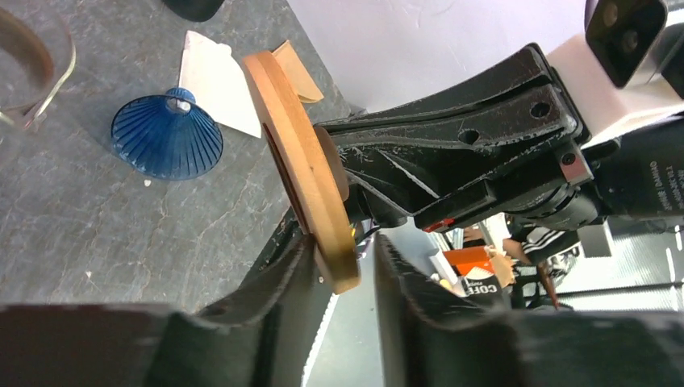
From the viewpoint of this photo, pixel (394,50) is 697 millimeters away.
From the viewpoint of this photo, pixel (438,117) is 179 millimeters away.
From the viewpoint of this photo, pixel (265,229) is 458 millimeters away.
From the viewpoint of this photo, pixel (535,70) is 167 millimeters away.
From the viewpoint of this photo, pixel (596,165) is 210 millimeters away.
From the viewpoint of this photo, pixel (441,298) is 77 millimeters away.
